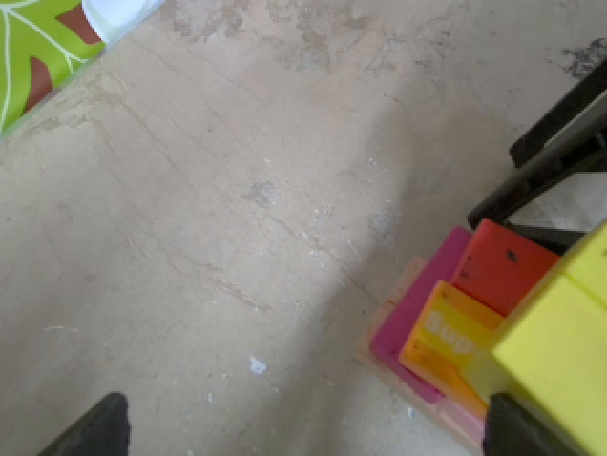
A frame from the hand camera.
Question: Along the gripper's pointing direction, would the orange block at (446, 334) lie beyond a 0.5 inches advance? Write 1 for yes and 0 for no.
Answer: 1

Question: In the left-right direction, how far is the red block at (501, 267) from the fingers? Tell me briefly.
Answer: Approximately 2.8 inches right.

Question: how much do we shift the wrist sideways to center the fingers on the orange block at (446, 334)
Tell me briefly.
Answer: That's 1.8 inches right.

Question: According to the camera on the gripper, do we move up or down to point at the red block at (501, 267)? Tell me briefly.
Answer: Up, in the camera frame.

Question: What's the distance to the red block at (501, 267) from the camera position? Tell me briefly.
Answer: Somewhere near 5.1 inches.

